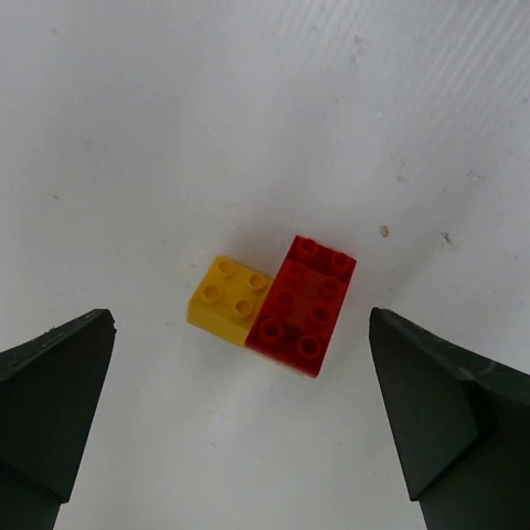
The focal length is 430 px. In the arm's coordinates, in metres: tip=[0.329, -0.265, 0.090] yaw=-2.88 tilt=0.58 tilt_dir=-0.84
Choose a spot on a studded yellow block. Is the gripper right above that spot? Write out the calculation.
Studded yellow block: at (225, 303)
Spot straight below the gripper: (273, 267)
Gap right in the image ≈ -0.021 m
Gap up in the image ≈ -0.017 m
Image right, in the arm's axes = (cos(yaw), sin(yaw)) = (cos(-2.88), sin(-2.88)) = (-0.966, -0.259)
Image up, in the arm's axes = (-sin(yaw), cos(yaw)) = (0.259, -0.966)
Move = gap right * image right + gap up * image up = -0.021 * (-0.966, -0.259) + (-0.017) * (0.259, -0.966) = (0.016, 0.022) m
New position = tip + move = (0.329, -0.265) + (0.016, 0.022) = (0.345, -0.243) m
Distance to move = sqrt(0.016^2 + 0.022^2) = 0.027 m
Lined up (within 0.02 m)? 0.027 >= 0.02, so no
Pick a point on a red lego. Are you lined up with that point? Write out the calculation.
Red lego: at (294, 325)
Spot straight below the gripper: (273, 267)
Gap right in the image ≈ 0.013 m
Gap up in the image ≈ -0.016 m
Image right, in the arm's axes = (cos(yaw), sin(yaw)) = (cos(-2.88), sin(-2.88)) = (-0.966, -0.259)
Image up, in the arm's axes = (-sin(yaw), cos(yaw)) = (0.259, -0.966)
Move = gap right * image right + gap up * image up = 0.013 * (-0.966, -0.259) + (-0.016) * (0.259, -0.966) = (-0.017, 0.012) m
New position = tip + move = (0.329, -0.265) + (-0.017, 0.012) = (0.312, -0.253) m
Distance to move = sqrt((-0.017)^2 + 0.012^2) = 0.021 m
Lined up (within 0.02 m)? 0.021 >= 0.02, so no
